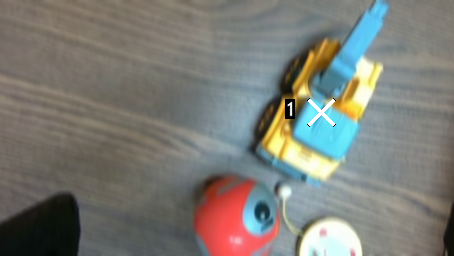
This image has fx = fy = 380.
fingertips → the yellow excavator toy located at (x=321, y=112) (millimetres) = 147
